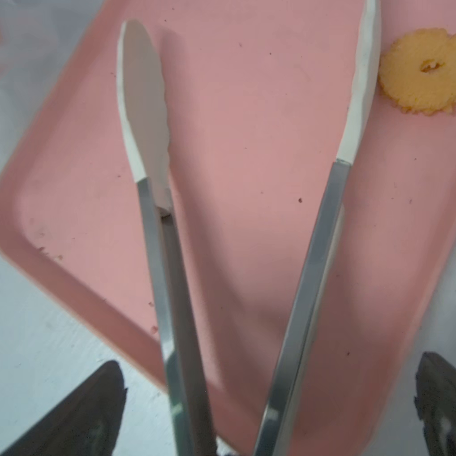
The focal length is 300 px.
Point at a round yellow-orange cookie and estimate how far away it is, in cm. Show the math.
Pixel: (427, 72)
Edges: (425, 28), (432, 113)
Size in pixels = sqrt((432 - 425)**2 + (113 - 28)**2) = 85 px
True size ~ 4.2 cm
Distance from the camera = focal length * true size / size in pixels = 300 * 4.2 / 85 = 14.8 cm
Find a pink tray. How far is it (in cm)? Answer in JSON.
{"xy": [248, 10], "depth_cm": 17.6}
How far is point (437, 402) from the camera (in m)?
0.083
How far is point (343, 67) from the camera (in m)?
0.154
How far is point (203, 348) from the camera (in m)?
0.134
